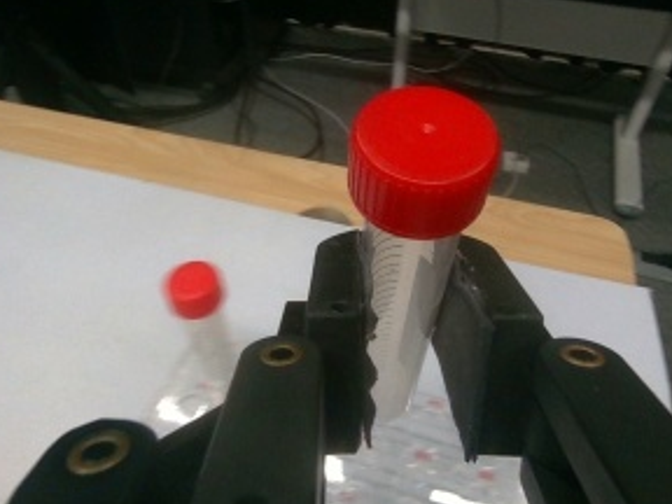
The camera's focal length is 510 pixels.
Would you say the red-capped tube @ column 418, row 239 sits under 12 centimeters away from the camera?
Yes.
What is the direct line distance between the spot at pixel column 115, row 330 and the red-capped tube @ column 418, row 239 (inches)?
Roughly 11.9 inches in a straight line.
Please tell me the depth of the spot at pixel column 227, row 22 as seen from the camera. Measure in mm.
It's 1593 millimeters away.
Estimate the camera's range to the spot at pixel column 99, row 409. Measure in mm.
Approximately 288 millimeters.
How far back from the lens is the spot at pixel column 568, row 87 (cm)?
Around 179.1 centimeters.
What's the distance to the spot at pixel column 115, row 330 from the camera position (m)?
That's 0.326 meters.
